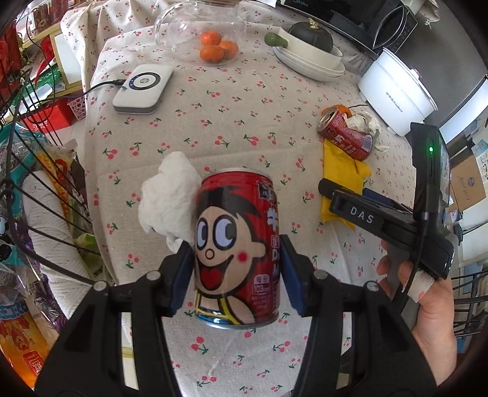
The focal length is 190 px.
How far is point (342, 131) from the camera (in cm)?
21.7
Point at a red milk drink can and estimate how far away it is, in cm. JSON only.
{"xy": [236, 232], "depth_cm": 9.1}
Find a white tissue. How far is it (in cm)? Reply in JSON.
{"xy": [166, 207], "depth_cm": 11.4}
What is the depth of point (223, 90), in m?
0.234
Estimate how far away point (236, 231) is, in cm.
9.1
